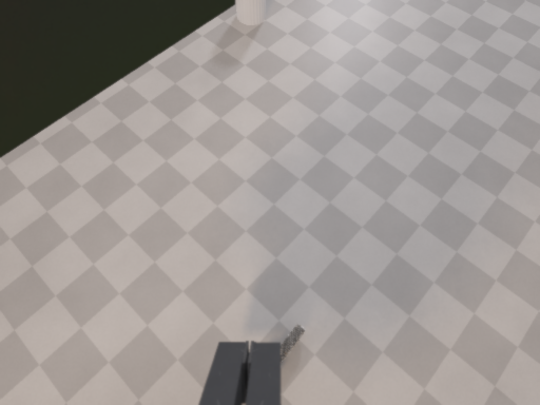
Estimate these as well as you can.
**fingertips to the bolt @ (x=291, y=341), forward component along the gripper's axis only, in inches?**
The gripper's remaining advance to be level with the bolt @ (x=291, y=341) is 0.6 in.

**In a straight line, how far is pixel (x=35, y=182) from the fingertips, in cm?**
The straight-line distance between the gripper tips and pixel (x=35, y=182) is 14.7 cm.

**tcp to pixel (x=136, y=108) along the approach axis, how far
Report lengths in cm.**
The approach depth from the fingertips to pixel (x=136, y=108) is about 9.3 cm.

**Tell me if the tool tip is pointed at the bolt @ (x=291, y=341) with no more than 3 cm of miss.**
Yes

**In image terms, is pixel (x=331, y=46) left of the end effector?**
No

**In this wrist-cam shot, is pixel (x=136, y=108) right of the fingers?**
No

